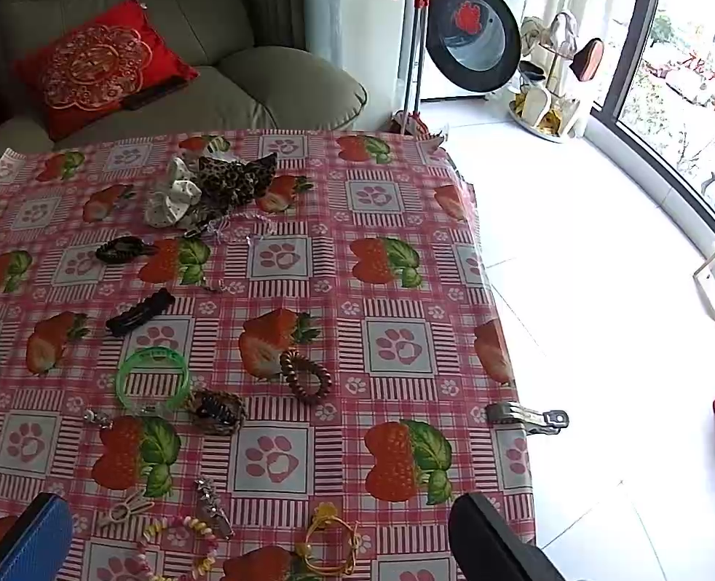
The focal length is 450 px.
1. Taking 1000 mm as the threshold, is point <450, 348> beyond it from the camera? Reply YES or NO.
NO.
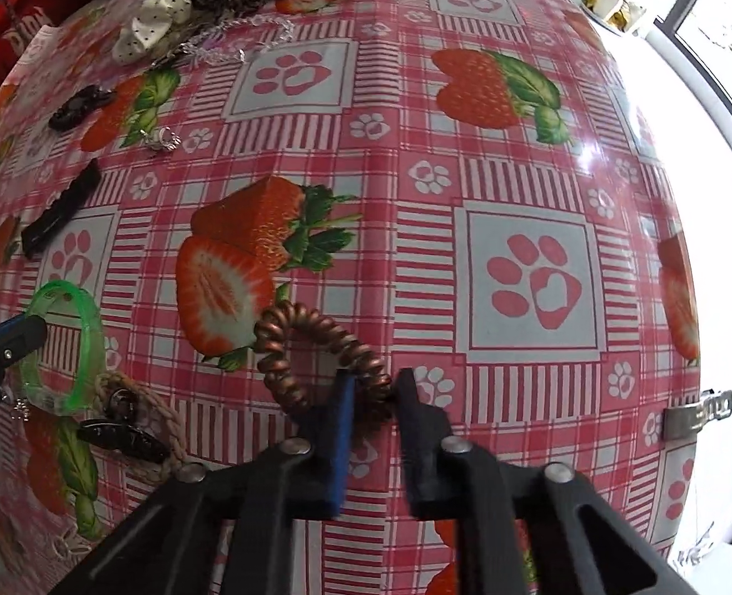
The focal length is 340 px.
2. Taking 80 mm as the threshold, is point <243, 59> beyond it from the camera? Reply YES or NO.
YES.
